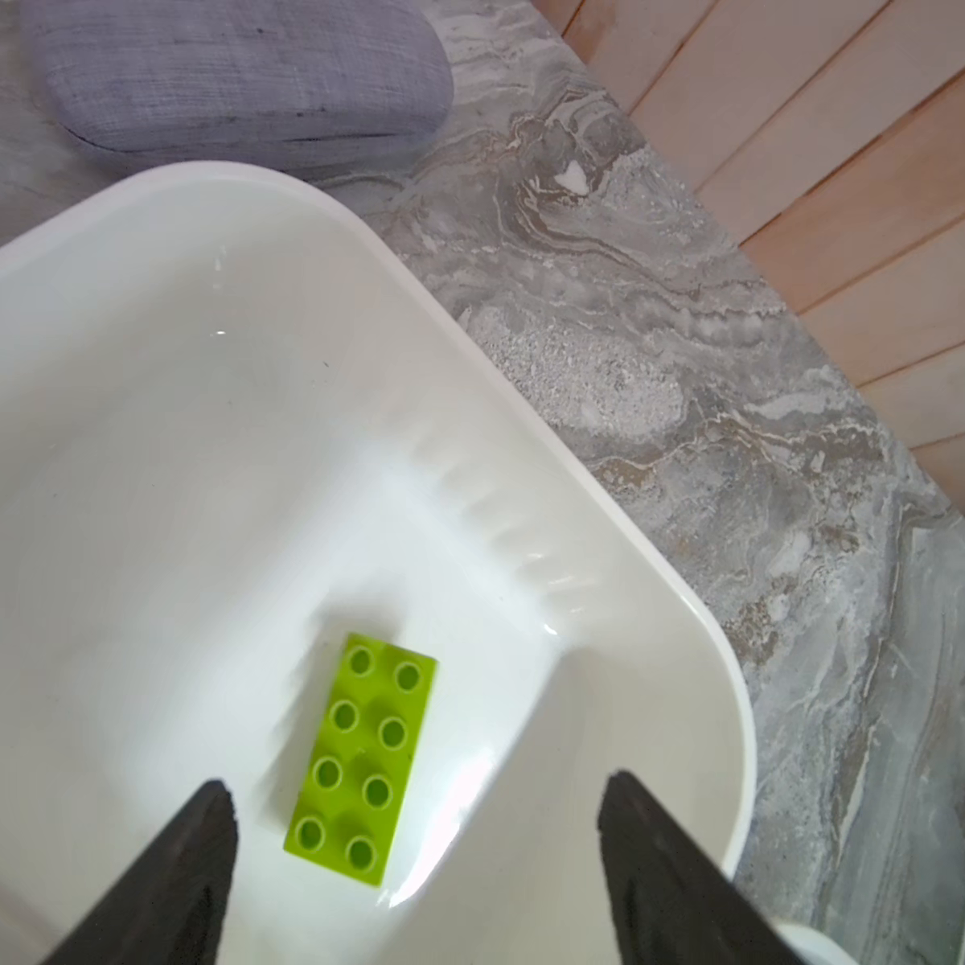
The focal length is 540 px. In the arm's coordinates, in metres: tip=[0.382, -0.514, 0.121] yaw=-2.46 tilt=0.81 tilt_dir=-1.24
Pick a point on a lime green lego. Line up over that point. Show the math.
Lime green lego: at (375, 712)
Where the gripper would land: (327, 752)
Offset right in the image ≈ 0.015 m
Offset up in the image ≈ 0.010 m
Image right, in the arm's axes = (cos(yaw), sin(yaw)) = (cos(-2.46), sin(-2.46)) = (-0.777, -0.630)
Image up, in the arm's axes = (-sin(yaw), cos(yaw)) = (0.630, -0.777)
Move = offset right · image right + offset up · image up = 0.015 · (-0.777, -0.630) + 0.010 · (0.630, -0.777) = (-0.005, -0.017) m
New position = tip + move = (0.382, -0.514) + (-0.005, -0.017) = (0.377, -0.531) m
Length of the move = √((-0.005)² + (-0.017)²) = 0.018 m
Lined up before moving (within 0.02 m)? 0.018 < 0.02, so yes
